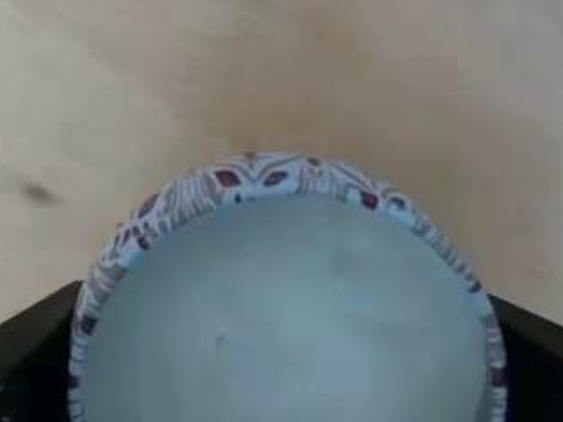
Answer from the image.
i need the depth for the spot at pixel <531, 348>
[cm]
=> 8.2cm
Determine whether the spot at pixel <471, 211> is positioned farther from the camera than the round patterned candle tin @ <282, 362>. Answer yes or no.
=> yes
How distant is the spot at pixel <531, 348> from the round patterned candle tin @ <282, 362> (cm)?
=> 3.4cm
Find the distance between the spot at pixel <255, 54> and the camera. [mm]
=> 121mm
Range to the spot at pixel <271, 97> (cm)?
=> 12.3cm
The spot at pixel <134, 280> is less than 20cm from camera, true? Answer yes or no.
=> yes
